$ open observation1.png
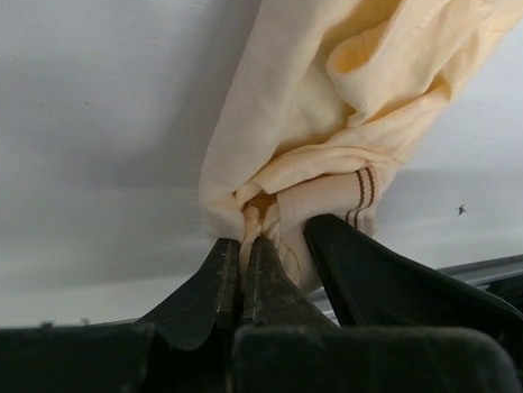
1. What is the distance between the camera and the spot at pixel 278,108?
132mm
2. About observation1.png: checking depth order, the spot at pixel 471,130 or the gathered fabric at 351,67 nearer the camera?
the gathered fabric at 351,67
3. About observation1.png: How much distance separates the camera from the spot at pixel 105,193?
144mm
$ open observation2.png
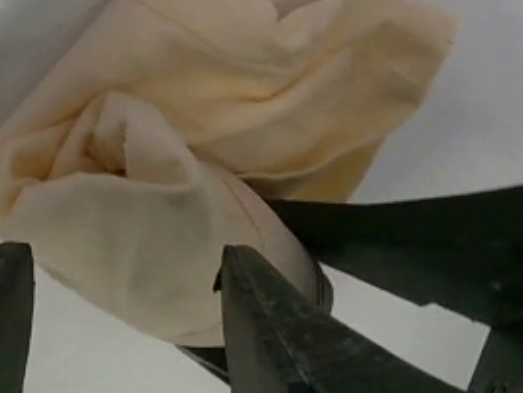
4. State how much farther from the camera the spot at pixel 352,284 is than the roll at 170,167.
129mm
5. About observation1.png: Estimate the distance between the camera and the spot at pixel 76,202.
142mm
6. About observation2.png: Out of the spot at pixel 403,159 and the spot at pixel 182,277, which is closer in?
the spot at pixel 182,277
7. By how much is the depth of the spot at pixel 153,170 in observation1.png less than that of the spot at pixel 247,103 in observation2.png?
66mm
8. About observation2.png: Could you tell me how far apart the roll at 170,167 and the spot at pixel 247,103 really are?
45mm
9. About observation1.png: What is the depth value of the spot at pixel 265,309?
84mm
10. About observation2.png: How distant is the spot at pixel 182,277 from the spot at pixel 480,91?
135mm
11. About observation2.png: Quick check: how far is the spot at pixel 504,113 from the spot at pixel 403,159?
41mm
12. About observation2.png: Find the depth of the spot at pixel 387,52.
225mm
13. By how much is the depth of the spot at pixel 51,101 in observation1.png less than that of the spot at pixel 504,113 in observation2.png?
168mm
